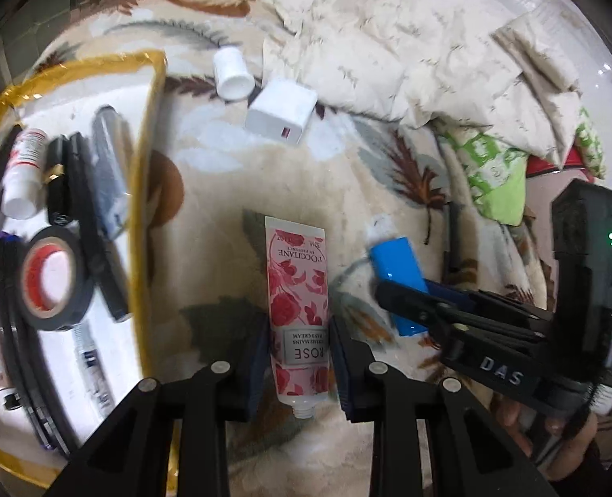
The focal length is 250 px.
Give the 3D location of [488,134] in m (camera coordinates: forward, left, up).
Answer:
(0.220, -0.224, 0.141)

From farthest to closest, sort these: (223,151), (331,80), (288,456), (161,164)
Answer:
1. (331,80)
2. (223,151)
3. (161,164)
4. (288,456)

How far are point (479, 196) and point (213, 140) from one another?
305mm

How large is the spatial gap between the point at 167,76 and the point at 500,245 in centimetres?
42.9

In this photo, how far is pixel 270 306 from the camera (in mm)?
117

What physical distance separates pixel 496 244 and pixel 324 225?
0.253m

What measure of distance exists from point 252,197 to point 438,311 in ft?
0.439

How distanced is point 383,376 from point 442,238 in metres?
0.193

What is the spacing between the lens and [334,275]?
0.538 feet

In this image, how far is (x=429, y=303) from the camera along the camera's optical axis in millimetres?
127

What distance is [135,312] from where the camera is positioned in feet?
0.271

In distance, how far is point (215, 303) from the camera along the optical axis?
13.1cm

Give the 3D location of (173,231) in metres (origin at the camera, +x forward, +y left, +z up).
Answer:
(0.135, 0.079, 0.011)

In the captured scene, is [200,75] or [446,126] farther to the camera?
[446,126]

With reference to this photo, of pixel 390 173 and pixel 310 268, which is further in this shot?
pixel 390 173

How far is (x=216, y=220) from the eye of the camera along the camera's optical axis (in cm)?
14.8

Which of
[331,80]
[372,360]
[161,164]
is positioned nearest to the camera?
[372,360]

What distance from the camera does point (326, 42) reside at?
0.629 feet

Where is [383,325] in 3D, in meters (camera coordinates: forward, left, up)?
(0.166, -0.056, -0.054)

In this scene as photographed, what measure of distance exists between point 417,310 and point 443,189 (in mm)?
182

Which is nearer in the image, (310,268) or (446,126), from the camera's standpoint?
(310,268)

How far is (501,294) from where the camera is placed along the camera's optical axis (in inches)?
9.13

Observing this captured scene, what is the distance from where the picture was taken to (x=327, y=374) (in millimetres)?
109
